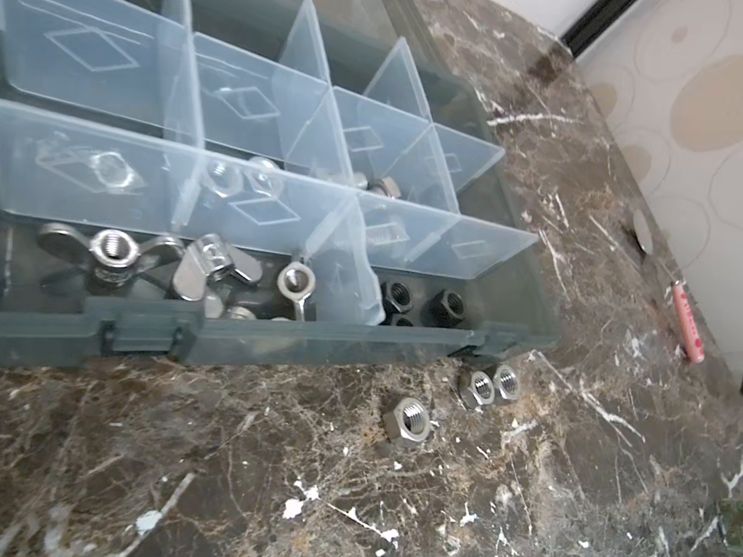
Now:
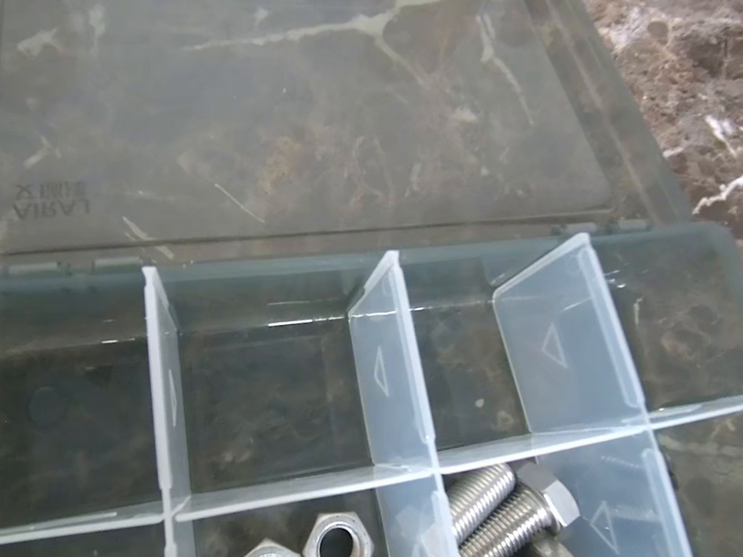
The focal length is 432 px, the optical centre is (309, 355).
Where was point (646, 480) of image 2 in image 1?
[431, 147]
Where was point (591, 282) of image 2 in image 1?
[406, 59]
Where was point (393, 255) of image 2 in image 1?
out of view
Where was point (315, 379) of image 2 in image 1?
hidden
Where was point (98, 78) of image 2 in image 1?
out of view
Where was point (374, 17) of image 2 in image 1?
out of view
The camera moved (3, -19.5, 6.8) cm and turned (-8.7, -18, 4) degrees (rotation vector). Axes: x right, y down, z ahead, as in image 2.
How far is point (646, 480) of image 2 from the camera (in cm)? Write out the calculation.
Match in image 1: (431, 147)
Lens distortion: small, but non-square pixels can throw off triangulation
Estimated depth ≈ 13.5 cm
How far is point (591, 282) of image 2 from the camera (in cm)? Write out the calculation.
Match in image 1: (406, 59)
Lens distortion: small, but non-square pixels can throw off triangulation
Estimated depth ≈ 14.4 cm
